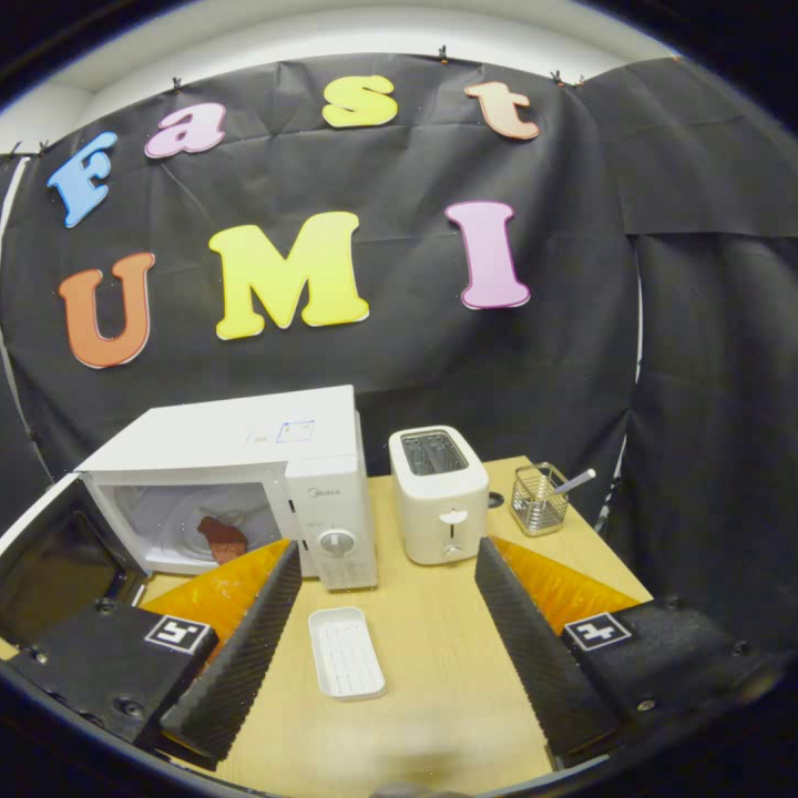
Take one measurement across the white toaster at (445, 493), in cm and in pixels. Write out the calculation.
Real span ≈ 12.1 cm
Endpoints: (398, 500), (487, 488)
Apparent span = sqrt((487 - 398)^2 + (500 - 488)^2) = 90 px
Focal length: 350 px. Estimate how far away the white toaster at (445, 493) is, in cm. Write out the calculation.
Distance from the camera = focal length * real span / apparent span = 350 * 12.1 / 90 = 47.1 cm
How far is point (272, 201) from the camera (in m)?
0.673
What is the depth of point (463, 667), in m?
0.296
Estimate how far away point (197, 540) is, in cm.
50.5
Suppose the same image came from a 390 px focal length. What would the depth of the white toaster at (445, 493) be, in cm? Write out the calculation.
Distance from the camera = focal length * real span / apparent span = 390 * 12.1 / 90 = 52.4 cm
